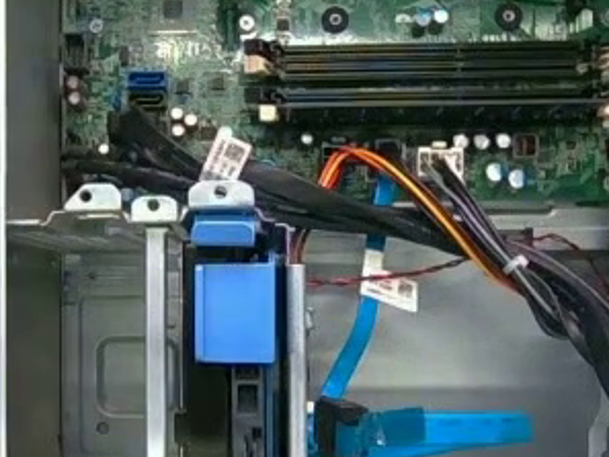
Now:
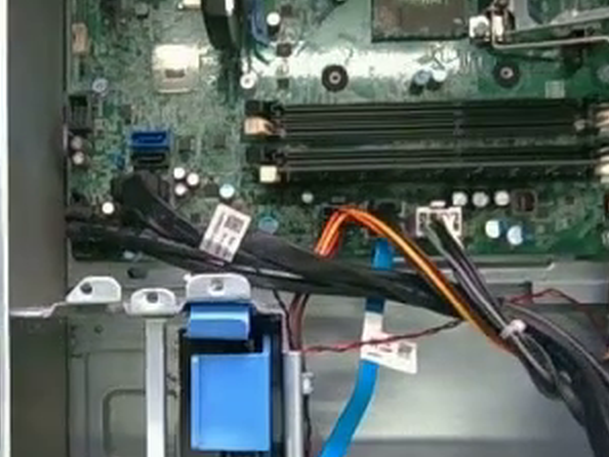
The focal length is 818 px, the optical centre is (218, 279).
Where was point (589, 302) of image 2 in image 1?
[591, 248]
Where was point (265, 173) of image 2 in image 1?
[264, 111]
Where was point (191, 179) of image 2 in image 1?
[189, 120]
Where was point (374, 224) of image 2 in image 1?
[375, 161]
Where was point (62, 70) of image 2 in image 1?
[58, 9]
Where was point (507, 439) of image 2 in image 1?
[507, 388]
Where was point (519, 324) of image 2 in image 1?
[522, 260]
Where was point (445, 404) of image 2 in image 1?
[445, 353]
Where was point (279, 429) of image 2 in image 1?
[284, 344]
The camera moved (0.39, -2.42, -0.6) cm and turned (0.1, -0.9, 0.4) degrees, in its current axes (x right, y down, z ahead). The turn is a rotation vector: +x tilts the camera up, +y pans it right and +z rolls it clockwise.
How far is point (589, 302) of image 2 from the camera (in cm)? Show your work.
Same point in image 1: (591, 248)
Lens distortion: small
With the camera's turn undone = (591, 248) rotated by (-0.1, 0.9, -0.4) degrees = (606, 247)
Parallax in y = 247 - 302 = -55 px
Pixels from centre = 247 - 279 = -32 px
Depth = (focal length * move down - pixels from centre * move ahead) / parallax = (818 * (-2.42) - (-32) * (-0.6)) / (-55) = (-1979.56 - 19.2) / (-55) = -1998.76 / (-55) = 36.3 cm
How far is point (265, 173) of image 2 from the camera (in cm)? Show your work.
Same point in image 1: (264, 111)
Lens distortion: small
With the camera's turn undone = (264, 111) rotated by (-0.1, 0.9, -0.4) degrees = (276, 112)
Parallax in y = 112 - 173 = -61 px
Pixels from centre = 112 - 279 = -167 px
Depth = (focal length * move down - pixels from centre * move ahead) / parallax = (818 * (-2.42) - (-167) * (-0.6)) / (-61) = (-1979.56 - 100.2) / (-61) = -2079.76 / (-61) = 34.1 cm
